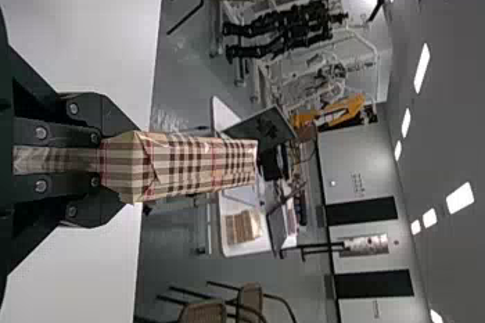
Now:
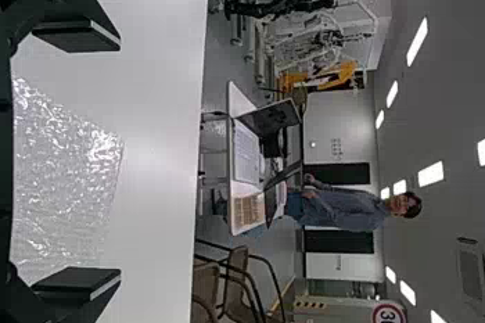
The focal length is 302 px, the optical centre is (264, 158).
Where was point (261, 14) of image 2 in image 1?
[260, 54]
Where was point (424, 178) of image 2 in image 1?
[454, 203]
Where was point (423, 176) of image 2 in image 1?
[452, 201]
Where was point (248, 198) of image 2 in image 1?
[241, 215]
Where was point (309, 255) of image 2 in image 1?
[342, 303]
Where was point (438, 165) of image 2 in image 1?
[466, 187]
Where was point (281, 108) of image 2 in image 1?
[269, 118]
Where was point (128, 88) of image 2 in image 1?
[33, 36]
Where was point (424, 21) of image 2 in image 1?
[425, 47]
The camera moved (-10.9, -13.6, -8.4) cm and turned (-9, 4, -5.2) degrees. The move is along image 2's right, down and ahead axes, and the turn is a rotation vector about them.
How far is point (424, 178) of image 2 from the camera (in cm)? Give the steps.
Match in image 1: (454, 203)
Lens distortion: small
With the camera's turn undone = (454, 203) rotated by (9, -4, 5.2) degrees = (421, 170)
Disparity in y = 170 - 178 = -8 px, too small to triangulate
Depth by eye ≈ 517.7 cm
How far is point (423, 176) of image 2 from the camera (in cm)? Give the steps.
Match in image 1: (452, 201)
Lens distortion: small
With the camera's turn undone = (452, 201) rotated by (9, -4, 5.2) degrees = (419, 168)
Disparity in y = 168 - 176 = -8 px, too small to triangulate
Depth by eye ≈ 523.3 cm
